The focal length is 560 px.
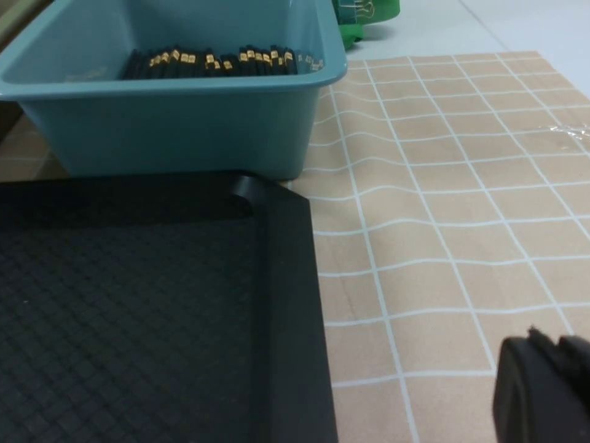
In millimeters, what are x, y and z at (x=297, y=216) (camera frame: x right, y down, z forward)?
(2, -3, 334)

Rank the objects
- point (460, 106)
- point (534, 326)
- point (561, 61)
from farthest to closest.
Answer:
1. point (561, 61)
2. point (460, 106)
3. point (534, 326)

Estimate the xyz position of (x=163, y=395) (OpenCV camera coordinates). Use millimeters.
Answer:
(-61, 82, 268)

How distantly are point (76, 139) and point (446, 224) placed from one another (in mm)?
250

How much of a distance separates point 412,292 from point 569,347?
0.725ft

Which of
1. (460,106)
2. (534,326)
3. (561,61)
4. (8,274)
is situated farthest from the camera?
(561,61)

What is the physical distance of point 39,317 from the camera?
31.3 cm

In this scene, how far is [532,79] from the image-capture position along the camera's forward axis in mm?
550

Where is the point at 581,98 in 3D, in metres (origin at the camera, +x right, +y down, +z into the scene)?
(0.268, -0.115, 0.509)

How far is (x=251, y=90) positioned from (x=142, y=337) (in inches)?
6.11

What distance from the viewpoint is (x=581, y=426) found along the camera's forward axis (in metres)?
0.08

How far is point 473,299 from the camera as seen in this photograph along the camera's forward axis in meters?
0.31

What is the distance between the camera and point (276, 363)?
0.25 meters

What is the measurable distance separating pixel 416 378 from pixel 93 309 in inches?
7.04

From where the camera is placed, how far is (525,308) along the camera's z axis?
302mm

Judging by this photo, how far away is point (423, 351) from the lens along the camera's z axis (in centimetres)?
28.3

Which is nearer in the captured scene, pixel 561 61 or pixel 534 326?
pixel 534 326

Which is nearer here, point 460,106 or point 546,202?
point 546,202

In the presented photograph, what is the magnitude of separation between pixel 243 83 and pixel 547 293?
8.56 inches

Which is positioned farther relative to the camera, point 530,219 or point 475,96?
point 475,96

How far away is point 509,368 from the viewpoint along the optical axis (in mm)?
103

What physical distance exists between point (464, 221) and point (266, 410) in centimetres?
19.9

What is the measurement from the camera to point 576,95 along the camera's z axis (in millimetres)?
517
